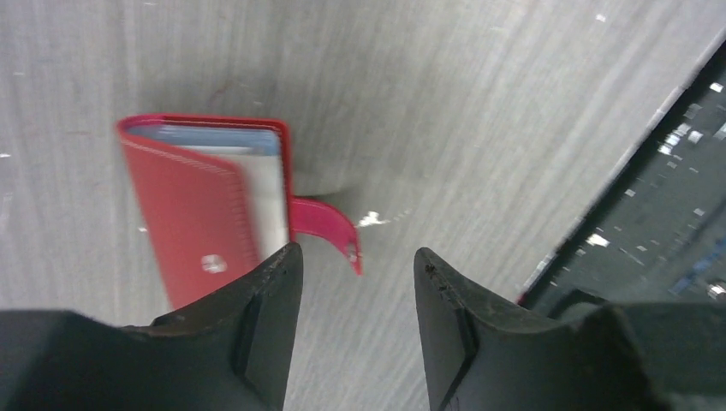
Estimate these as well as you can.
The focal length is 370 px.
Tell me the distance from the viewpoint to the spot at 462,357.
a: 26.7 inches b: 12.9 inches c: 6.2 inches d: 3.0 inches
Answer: d: 3.0 inches
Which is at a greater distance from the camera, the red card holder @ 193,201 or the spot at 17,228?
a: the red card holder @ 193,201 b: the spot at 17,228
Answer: b: the spot at 17,228
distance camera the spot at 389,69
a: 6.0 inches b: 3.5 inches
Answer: a: 6.0 inches
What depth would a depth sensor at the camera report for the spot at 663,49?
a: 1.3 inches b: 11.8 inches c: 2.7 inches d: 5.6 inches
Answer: d: 5.6 inches
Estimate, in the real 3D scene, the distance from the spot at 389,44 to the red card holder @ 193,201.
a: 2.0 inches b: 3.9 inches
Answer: b: 3.9 inches
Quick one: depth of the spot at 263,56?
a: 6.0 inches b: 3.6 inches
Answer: a: 6.0 inches
